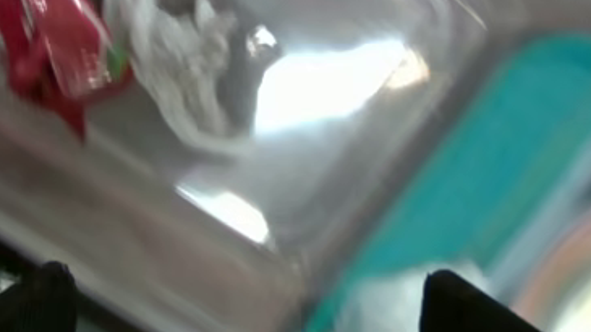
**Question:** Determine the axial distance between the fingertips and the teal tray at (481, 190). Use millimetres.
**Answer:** 155

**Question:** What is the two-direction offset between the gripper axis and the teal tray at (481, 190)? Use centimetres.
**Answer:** right: 12.1 / down: 8.9

